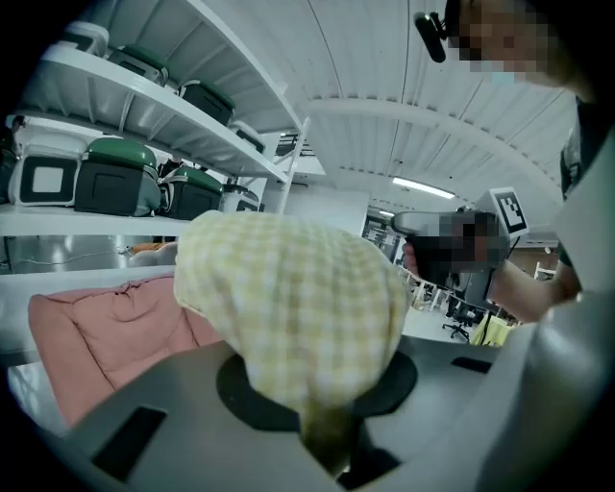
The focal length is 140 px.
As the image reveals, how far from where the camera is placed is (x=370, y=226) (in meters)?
5.726

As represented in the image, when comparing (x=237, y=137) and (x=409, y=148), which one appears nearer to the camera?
(x=237, y=137)

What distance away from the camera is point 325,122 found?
1.909 meters

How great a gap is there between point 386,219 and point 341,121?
4686 mm

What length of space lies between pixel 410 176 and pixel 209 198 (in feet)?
12.121

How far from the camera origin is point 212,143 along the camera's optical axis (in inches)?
22.60

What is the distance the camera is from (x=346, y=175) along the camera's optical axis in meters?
3.641

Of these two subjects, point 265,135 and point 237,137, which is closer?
point 237,137

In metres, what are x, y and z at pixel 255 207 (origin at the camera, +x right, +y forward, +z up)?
(-0.395, 0.991, 0.297)

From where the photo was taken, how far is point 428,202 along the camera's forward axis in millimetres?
3441

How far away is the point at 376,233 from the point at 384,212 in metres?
1.209

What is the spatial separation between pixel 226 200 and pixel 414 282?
17.822 ft

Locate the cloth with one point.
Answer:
(299,312)

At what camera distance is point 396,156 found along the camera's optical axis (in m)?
2.200

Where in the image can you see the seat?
(107, 322)

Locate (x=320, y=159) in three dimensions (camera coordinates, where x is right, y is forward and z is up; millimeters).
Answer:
(229, 2802, 1878)

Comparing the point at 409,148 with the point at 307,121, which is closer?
the point at 307,121

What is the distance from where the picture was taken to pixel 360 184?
3935mm

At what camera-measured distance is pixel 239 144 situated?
0.537m
